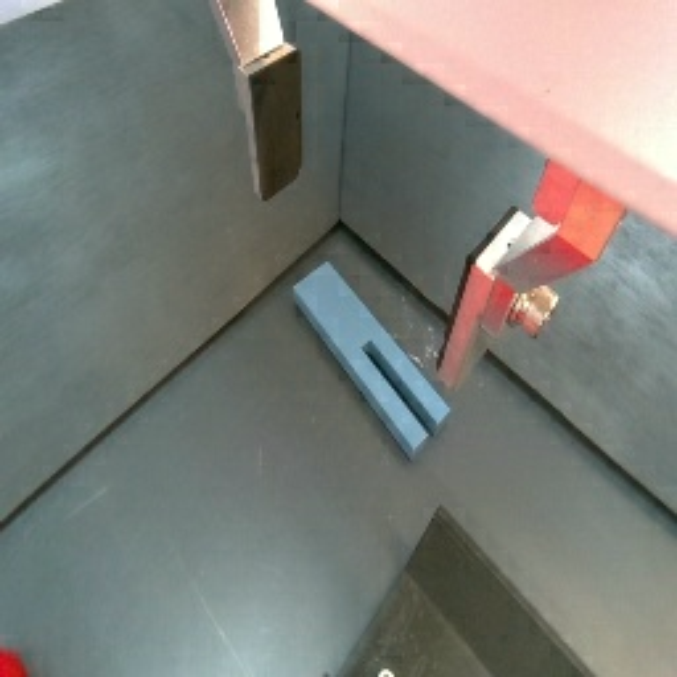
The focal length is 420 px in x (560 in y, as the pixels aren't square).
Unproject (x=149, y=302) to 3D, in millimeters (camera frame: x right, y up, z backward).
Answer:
(-141, 22, -321)

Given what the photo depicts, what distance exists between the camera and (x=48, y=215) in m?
0.28

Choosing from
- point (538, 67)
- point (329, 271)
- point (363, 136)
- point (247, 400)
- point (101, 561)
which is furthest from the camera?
point (363, 136)

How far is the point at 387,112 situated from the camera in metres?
0.38

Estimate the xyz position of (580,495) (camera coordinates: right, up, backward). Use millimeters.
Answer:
(178, -83, -293)

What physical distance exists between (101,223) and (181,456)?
141mm

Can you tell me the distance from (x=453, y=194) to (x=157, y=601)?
32.1cm

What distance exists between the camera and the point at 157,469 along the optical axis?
30.3 centimetres

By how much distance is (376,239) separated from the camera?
38.9 centimetres

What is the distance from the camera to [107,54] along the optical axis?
298 millimetres

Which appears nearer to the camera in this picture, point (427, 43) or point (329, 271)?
point (427, 43)

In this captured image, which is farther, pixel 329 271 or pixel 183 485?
pixel 329 271

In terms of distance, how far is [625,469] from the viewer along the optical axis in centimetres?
29.2

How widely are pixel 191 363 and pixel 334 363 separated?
119 millimetres

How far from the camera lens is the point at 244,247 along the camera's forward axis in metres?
0.36

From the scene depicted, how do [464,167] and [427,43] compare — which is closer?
[427,43]

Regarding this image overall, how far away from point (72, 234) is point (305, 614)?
25.3 cm

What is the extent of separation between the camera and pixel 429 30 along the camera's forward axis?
7.2 centimetres

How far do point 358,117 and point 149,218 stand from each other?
0.676ft

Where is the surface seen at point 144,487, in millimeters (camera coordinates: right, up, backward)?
(-134, -79, -297)

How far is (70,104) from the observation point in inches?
11.34

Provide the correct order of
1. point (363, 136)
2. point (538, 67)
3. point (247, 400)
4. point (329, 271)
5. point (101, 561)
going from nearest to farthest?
point (538, 67), point (101, 561), point (247, 400), point (329, 271), point (363, 136)

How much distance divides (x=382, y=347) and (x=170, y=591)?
0.651 feet
